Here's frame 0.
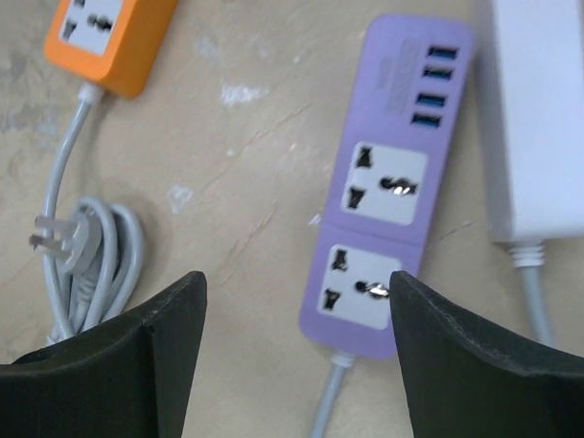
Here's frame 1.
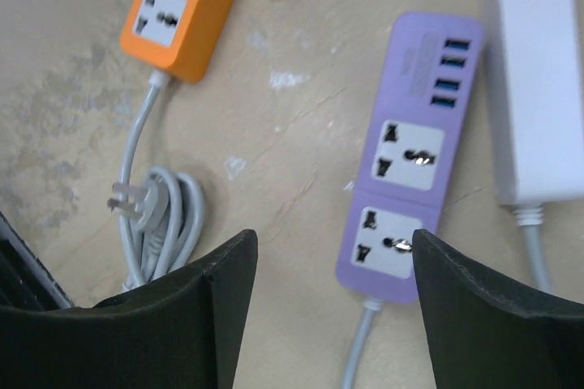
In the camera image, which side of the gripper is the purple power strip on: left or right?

right

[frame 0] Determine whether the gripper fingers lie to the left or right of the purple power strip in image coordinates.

left

